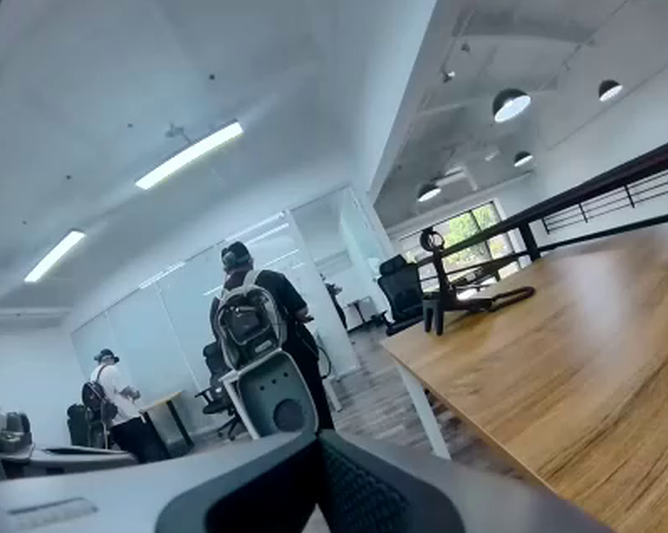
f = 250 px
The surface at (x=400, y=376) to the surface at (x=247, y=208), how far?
2.86 m
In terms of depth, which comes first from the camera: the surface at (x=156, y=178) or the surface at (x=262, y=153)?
the surface at (x=156, y=178)
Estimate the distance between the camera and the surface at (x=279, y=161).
3.47 m
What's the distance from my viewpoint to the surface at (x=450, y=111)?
4.34 m
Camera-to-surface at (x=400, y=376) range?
2.33 m
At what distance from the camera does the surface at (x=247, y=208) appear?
3.41 m
